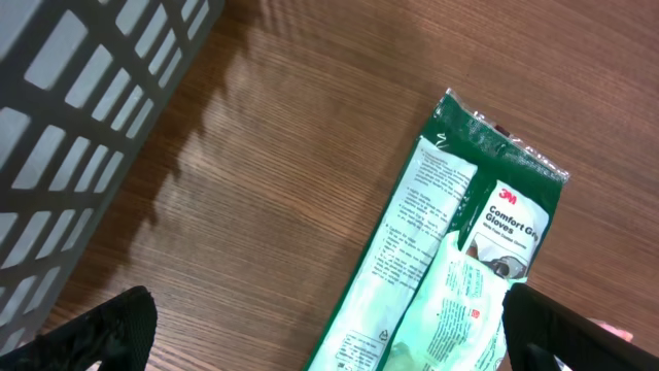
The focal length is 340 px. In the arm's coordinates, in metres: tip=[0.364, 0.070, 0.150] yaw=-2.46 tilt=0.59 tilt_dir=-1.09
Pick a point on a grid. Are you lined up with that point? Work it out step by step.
Grid: at (97, 55)
Where the gripper would land: (300, 256)
Offset right in the image ≈ -0.090 m
Offset up in the image ≈ 0.089 m
Image right, in the arm's axes = (cos(yaw), sin(yaw)) = (cos(-2.46), sin(-2.46)) = (-0.777, -0.630)
Image up, in the arm's axes = (-sin(yaw), cos(yaw)) = (0.630, -0.777)
Move = offset right * image right + offset up * image up = -0.090 * (-0.777, -0.630) + 0.089 * (0.630, -0.777) = (0.126, -0.012) m
Goal = tip + move = (0.364, 0.070) + (0.126, -0.012) = (0.490, 0.058) m
Length of the move = sqrt(0.126^2 + (-0.012)^2) = 0.127 m
Lined up (within 0.02 m)? 0.127 >= 0.02, so no
